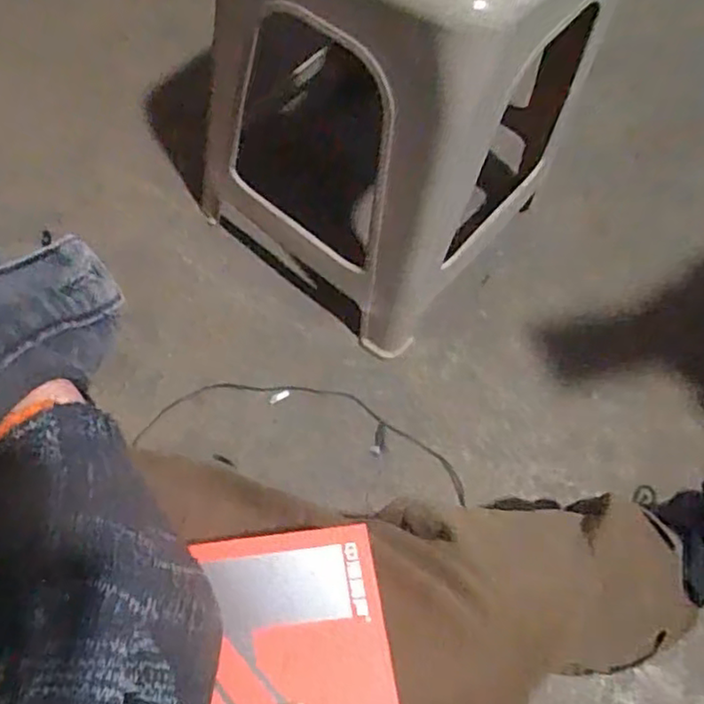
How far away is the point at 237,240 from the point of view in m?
0.897

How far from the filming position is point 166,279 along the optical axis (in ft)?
2.915

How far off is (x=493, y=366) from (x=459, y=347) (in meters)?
0.049

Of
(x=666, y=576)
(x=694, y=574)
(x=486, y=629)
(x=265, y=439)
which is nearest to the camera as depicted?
(x=486, y=629)

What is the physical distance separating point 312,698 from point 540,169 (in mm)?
839

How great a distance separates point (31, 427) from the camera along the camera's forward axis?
0.202 metres

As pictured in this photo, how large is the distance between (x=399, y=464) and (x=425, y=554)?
40.2cm

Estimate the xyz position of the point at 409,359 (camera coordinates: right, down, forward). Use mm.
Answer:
(69, 8, 861)

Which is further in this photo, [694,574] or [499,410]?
[499,410]

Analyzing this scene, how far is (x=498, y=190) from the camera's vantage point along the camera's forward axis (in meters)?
0.910

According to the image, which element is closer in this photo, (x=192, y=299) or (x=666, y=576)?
(x=666, y=576)

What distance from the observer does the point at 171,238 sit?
918 millimetres

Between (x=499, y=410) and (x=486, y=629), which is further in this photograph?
(x=499, y=410)

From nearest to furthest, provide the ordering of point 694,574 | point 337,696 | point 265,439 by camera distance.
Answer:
point 337,696 < point 694,574 < point 265,439

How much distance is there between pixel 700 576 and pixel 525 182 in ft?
1.770

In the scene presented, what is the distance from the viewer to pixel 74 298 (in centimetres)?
26.9

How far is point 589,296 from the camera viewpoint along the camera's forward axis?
3.147 ft

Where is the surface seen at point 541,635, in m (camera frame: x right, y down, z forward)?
(0.108, 0.167, 0.414)

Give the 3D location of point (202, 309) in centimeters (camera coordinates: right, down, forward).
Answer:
(-20.7, -6.0, 87.6)

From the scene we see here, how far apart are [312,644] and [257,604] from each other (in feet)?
0.107

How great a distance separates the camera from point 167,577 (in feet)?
0.628

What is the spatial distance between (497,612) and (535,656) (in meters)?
0.037

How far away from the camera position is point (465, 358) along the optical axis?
2.890 ft
